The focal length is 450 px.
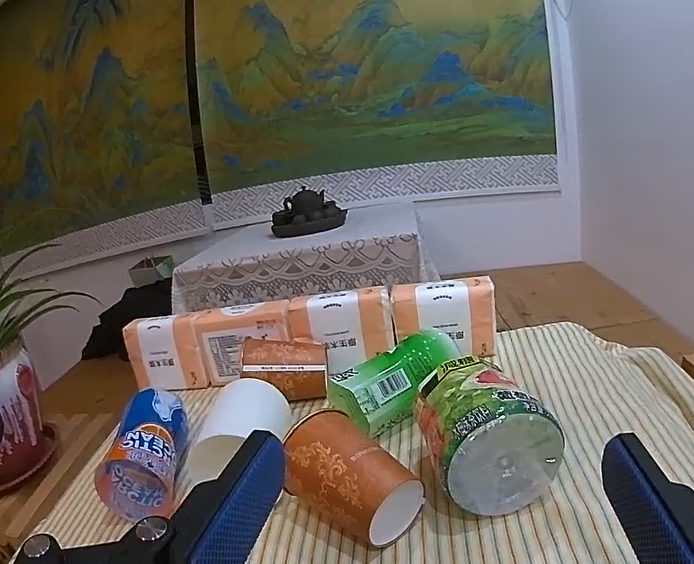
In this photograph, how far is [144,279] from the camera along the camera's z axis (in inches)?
72.91

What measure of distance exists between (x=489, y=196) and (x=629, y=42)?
0.86 m

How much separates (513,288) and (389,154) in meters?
0.72

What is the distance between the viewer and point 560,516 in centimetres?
24.3

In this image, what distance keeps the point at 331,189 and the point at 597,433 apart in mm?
1633

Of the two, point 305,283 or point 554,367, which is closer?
point 554,367

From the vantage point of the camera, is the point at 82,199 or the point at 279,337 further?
the point at 82,199

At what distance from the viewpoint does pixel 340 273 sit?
1180 millimetres

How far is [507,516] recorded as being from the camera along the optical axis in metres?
0.26

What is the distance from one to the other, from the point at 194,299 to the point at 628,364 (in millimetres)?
1117

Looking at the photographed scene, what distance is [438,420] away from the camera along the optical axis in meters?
0.28

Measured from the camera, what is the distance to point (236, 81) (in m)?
1.74

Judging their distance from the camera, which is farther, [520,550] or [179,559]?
[520,550]

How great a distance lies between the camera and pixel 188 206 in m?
1.89

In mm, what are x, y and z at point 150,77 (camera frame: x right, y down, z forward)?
(-920, -905, 1748)

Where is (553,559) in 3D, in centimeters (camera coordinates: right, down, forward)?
(11.8, 16.9, 21.5)

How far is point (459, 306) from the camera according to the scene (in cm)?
47.1

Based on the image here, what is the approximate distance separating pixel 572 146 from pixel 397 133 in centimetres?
73.4

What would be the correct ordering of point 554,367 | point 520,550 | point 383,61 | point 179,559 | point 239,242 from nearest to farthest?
point 179,559, point 520,550, point 554,367, point 239,242, point 383,61

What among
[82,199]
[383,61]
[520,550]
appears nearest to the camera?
[520,550]

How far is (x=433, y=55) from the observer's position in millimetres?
1630

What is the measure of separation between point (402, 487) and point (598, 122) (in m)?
1.63

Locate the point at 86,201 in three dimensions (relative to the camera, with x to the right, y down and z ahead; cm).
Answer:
(-129.9, -40.1, 193.8)
